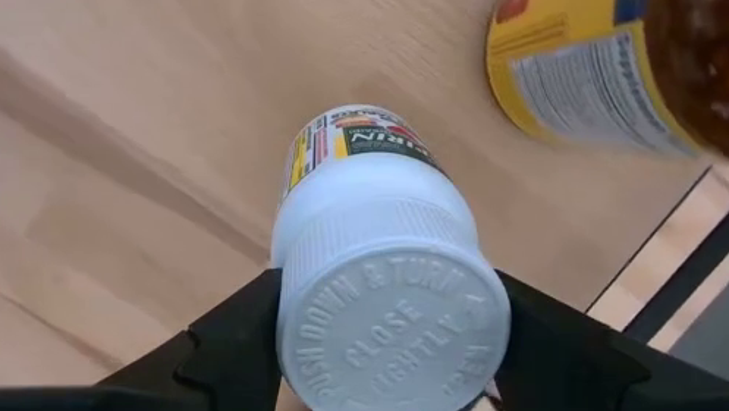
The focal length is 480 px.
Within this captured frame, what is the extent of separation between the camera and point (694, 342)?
15.91 inches

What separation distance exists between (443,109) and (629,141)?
0.079 m

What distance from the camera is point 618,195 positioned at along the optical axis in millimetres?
211

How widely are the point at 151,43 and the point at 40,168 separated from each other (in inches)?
8.12

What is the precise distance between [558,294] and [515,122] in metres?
0.081

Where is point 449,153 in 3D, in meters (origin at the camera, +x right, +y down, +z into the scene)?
(0.035, -0.022, 0.199)

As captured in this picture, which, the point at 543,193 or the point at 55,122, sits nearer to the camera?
the point at 543,193

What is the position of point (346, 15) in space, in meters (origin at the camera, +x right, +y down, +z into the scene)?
(-0.007, -0.073, 0.184)

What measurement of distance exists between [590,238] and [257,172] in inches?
5.79

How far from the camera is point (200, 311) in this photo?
351 mm

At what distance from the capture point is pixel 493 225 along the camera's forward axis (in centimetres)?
20.7

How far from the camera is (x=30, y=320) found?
33.7 centimetres

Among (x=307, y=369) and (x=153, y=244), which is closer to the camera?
(x=307, y=369)

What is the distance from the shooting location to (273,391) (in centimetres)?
8.9

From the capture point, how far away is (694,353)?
406mm

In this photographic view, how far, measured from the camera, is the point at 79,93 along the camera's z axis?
17.8 cm

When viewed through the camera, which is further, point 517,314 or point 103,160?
point 103,160

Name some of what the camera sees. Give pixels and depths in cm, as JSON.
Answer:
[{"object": "white-capped bottle", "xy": [377, 284], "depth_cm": 8.0}, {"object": "amber yellow-labelled bottle", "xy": [641, 47], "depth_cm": 10.4}]
